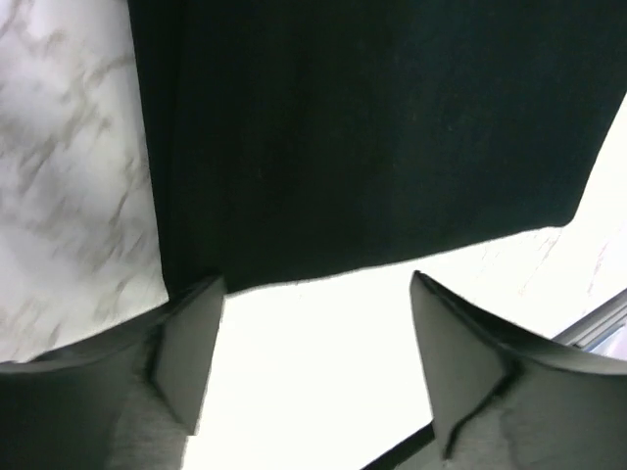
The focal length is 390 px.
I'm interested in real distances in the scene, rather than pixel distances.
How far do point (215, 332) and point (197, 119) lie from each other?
0.239ft

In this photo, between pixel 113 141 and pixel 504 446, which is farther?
pixel 113 141

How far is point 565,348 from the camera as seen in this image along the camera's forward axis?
80 millimetres

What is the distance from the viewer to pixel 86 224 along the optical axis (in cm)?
12.0

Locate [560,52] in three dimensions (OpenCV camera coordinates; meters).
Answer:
(0.124, -0.095, 0.195)

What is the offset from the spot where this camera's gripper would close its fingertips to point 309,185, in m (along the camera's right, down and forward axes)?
(-0.002, -0.038, -0.006)

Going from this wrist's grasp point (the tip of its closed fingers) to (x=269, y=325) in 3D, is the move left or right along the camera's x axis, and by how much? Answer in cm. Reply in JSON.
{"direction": "left", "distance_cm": 2.2}

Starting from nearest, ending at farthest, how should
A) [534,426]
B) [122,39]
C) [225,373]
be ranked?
[534,426] → [122,39] → [225,373]

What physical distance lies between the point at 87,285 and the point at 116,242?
0.018 metres

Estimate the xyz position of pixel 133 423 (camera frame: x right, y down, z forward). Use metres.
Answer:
(-0.038, 0.038, 0.078)

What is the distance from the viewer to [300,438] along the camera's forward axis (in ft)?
0.790

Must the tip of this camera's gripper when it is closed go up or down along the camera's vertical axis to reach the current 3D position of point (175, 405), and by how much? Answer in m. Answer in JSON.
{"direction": "down", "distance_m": 0.026}

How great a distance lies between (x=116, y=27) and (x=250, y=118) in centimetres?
4.3

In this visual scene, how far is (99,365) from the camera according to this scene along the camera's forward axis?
6.7cm

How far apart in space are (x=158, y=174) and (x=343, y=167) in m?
0.066

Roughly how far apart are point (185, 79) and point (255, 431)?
0.604 feet

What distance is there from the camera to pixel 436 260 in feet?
0.791

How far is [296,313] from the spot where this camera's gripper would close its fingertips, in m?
0.047

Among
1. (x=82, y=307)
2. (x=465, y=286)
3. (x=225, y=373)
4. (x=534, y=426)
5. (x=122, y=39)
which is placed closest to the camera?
(x=534, y=426)

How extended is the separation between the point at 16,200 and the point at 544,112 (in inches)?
9.21

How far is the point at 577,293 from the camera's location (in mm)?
441

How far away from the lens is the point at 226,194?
0.131 meters

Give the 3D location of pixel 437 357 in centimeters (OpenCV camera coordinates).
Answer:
(3.6, 3.6, 11.5)

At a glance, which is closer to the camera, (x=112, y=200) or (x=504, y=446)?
(x=504, y=446)

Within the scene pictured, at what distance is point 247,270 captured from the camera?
150 millimetres

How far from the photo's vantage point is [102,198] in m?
0.120

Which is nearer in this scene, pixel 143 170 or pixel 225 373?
pixel 143 170
